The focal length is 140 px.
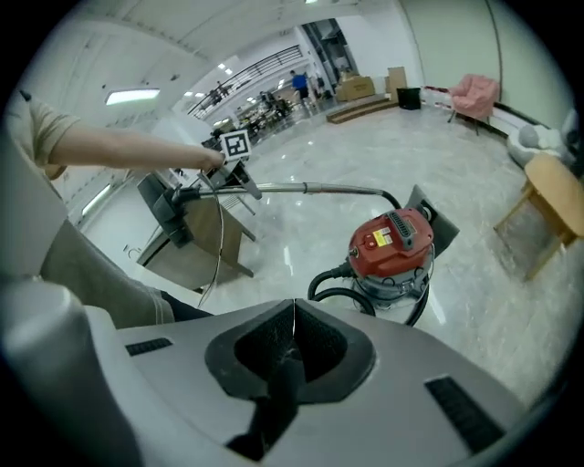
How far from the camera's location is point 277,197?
1697 millimetres

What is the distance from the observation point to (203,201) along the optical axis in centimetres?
89.7

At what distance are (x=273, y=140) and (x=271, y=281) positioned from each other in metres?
3.629

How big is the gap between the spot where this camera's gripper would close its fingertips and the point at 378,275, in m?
0.429

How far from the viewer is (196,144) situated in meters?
2.886

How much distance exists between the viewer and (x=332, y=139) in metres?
2.127

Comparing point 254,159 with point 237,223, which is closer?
point 237,223

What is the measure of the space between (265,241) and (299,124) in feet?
11.068

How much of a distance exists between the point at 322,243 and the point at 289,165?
168.8cm

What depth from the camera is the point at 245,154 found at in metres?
0.312

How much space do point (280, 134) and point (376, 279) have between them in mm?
3923

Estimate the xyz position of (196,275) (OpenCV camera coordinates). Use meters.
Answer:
(-0.808, 0.351, 1.004)

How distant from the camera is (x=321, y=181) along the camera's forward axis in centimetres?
147.7

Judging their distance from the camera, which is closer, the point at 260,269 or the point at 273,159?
the point at 260,269

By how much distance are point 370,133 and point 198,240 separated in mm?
2606

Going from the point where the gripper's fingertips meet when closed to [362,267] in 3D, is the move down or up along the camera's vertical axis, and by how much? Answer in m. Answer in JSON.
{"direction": "down", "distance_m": 0.064}

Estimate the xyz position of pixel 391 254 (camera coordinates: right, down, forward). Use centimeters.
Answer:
(29.7, 6.2, 36.4)

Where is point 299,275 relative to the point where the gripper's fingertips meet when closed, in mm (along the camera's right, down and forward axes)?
(56, 242, 826)

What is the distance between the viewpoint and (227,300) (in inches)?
42.52

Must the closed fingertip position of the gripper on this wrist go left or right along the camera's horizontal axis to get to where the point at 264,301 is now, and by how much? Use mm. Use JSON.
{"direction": "left", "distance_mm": 198}

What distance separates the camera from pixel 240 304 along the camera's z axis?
3.295 ft

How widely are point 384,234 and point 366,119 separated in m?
3.234

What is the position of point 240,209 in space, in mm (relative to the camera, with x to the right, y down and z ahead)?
(-788, -363, 2001)

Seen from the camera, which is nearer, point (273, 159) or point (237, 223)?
point (237, 223)

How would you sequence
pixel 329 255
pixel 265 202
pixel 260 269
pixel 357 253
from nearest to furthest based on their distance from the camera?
1. pixel 357 253
2. pixel 329 255
3. pixel 260 269
4. pixel 265 202

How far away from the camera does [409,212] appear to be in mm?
391

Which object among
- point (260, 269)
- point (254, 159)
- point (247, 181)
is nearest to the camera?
point (247, 181)
